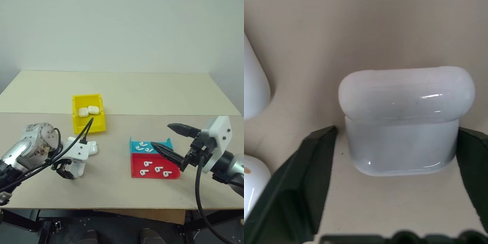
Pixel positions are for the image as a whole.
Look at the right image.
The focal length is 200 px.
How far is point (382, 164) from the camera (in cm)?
8.6
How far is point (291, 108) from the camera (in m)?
0.093
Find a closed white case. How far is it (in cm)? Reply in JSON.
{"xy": [406, 122], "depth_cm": 7.7}
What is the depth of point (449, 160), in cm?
8.8
